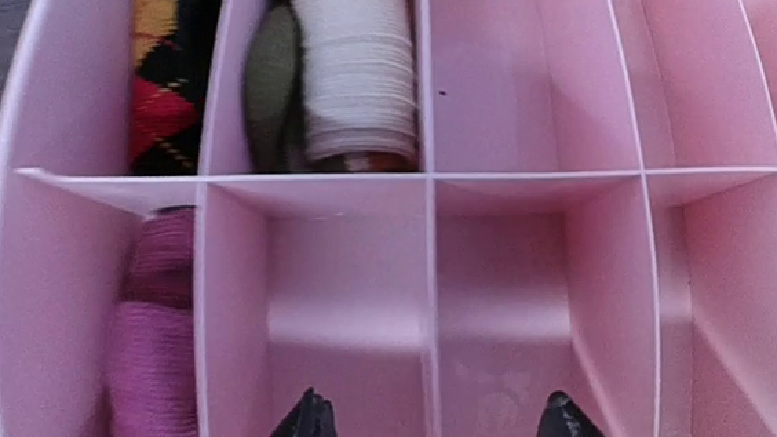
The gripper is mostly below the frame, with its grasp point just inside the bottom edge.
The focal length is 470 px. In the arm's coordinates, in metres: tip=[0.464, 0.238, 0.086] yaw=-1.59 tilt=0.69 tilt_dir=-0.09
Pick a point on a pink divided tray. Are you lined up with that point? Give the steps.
Pink divided tray: pixel (623, 230)
Going straight down, the gripper lands at: (422, 366)
Offset right in the picture ≈ 0.061 m
Offset up in the picture ≈ 0.044 m
Picture right, in the arm's axes = (cos(yaw), sin(yaw)) = (cos(-1.59), sin(-1.59)) = (-0.019, -1.000)
Picture up, in the arm's axes = (-sin(yaw), cos(yaw)) = (1.000, -0.019)
Move = offset right × picture right + offset up × picture up = 0.061 × (-0.019, -1.000) + 0.044 × (1.000, -0.019) = (0.043, -0.062) m
New position = tip + move = (0.464, 0.238) + (0.043, -0.062) = (0.507, 0.176) m
Length of the move = √(0.043² + (-0.062)²) = 0.075 m
Lined up (within 0.02 m)? 0.075 ≥ 0.02, so no
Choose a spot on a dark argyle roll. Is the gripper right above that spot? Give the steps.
Dark argyle roll: pixel (177, 0)
Going straight down, the gripper lands at: (422, 366)
Offset right in the picture ≈ -0.091 m
Offset up in the picture ≈ 0.128 m
Picture right, in the arm's axes = (cos(yaw), sin(yaw)) = (cos(-1.59), sin(-1.59)) = (-0.019, -1.000)
Picture up, in the arm's axes = (-sin(yaw), cos(yaw)) = (1.000, -0.019)
Move = offset right × picture right + offset up × picture up = -0.091 × (-0.019, -1.000) + 0.128 × (1.000, -0.019) = (0.130, 0.089) m
New position = tip + move = (0.464, 0.238) + (0.130, 0.089) = (0.594, 0.327) m
Length of the move = √(0.130² + 0.089²) = 0.158 m
Lined up (within 0.02 m)? 0.158 ≥ 0.02, so no
